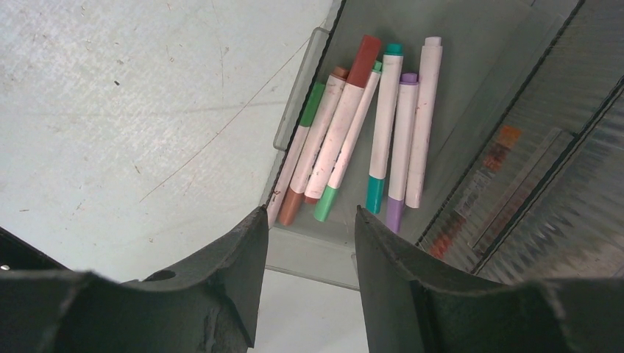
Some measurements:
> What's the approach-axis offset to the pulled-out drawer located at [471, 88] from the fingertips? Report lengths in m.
I'd say 0.113 metres.
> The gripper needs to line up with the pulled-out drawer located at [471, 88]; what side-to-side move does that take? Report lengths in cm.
That's 11.6 centimetres to the right.
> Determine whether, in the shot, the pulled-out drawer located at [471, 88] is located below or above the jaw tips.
In the shot, the pulled-out drawer located at [471, 88] is above the jaw tips.
